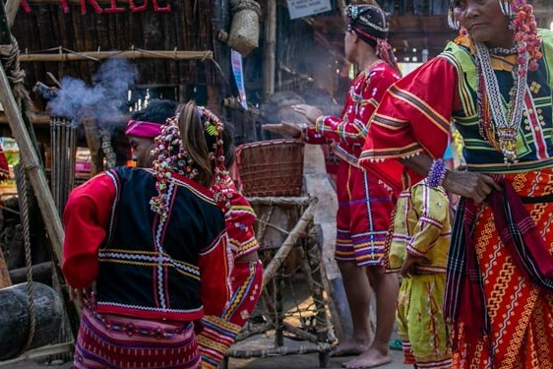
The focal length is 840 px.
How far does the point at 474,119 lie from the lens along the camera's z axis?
3.21 metres

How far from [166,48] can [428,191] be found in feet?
12.1

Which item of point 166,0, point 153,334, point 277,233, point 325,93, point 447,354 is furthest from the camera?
point 325,93

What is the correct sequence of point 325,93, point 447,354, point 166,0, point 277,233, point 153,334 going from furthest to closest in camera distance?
point 325,93, point 166,0, point 277,233, point 447,354, point 153,334

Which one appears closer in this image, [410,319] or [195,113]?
[195,113]

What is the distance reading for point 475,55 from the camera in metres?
3.25

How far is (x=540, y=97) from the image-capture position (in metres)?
3.25

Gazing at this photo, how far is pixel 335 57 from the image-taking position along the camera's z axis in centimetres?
1328

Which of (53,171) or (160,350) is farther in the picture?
(53,171)

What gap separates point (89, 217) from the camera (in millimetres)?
2940

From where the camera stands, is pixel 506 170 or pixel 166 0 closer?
pixel 506 170

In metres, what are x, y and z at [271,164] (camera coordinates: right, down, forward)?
(-0.04, -0.13, 5.81)

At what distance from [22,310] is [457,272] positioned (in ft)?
7.45

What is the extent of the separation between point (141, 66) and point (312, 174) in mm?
1952

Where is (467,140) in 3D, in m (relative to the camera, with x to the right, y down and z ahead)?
(0.73, -0.17, 3.27)

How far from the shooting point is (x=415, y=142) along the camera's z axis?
3.22 meters

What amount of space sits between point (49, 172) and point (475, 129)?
4967 mm

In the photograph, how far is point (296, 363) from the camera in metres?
5.74

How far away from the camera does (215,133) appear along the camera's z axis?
10.9ft

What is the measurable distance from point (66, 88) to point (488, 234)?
16.0 feet

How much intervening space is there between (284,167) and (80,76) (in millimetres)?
2584

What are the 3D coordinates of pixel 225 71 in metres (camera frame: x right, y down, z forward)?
(-0.45, -1.00, 7.55)

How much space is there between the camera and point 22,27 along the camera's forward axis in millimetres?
7347
